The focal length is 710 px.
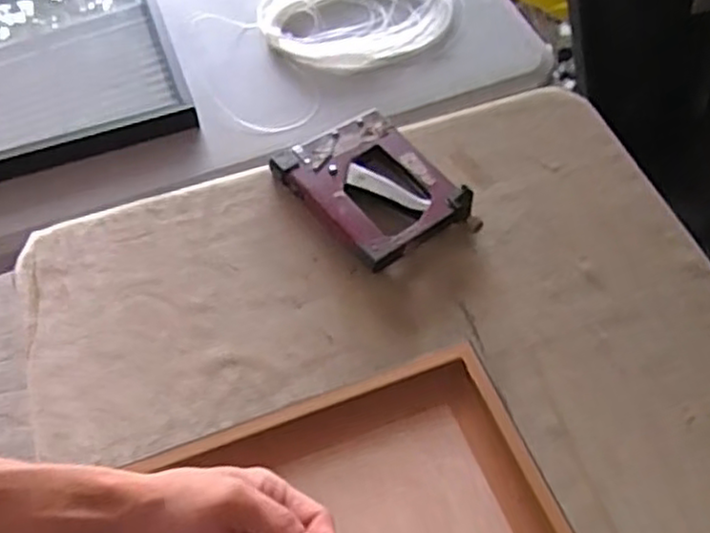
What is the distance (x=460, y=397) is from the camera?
57.1 cm

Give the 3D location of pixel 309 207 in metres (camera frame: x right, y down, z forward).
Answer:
(-0.044, -0.057, 0.687)

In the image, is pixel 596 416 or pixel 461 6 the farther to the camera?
pixel 461 6

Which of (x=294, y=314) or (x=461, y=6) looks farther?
(x=461, y=6)

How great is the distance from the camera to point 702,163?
1.498 metres

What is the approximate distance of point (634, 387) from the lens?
59.5cm

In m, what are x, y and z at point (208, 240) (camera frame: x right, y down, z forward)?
(-0.141, -0.025, 0.687)

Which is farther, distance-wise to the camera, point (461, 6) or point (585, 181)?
point (461, 6)

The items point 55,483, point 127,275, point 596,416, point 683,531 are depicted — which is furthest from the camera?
point 127,275

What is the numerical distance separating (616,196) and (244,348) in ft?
1.278

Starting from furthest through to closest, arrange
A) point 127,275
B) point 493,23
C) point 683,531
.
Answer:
point 493,23 > point 127,275 > point 683,531

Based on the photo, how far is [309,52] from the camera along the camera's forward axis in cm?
83.5

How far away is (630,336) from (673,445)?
98mm

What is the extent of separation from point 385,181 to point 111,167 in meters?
0.305

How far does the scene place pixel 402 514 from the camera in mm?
532

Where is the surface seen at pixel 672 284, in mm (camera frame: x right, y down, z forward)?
(288, 16, 647)

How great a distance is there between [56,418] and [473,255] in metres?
0.391

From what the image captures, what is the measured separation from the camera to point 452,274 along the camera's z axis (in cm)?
65.9

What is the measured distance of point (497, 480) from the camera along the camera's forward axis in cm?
54.6

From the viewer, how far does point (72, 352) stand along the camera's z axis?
619 millimetres

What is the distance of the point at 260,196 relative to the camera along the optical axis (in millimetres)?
709

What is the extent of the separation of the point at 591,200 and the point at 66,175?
54.9 centimetres

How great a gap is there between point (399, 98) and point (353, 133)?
4.05 inches
